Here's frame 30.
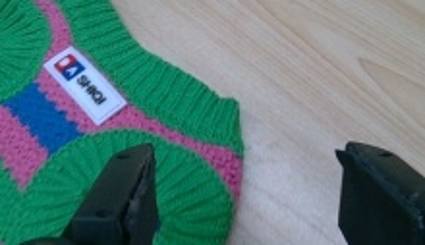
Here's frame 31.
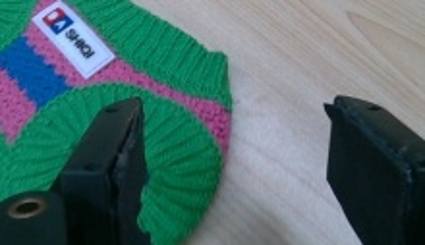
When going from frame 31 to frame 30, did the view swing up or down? Up.
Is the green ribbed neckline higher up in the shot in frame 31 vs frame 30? Yes.
